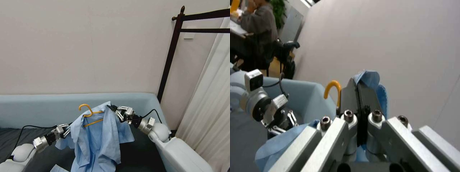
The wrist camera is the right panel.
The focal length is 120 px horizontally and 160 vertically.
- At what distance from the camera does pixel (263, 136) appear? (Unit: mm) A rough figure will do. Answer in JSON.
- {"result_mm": 796}
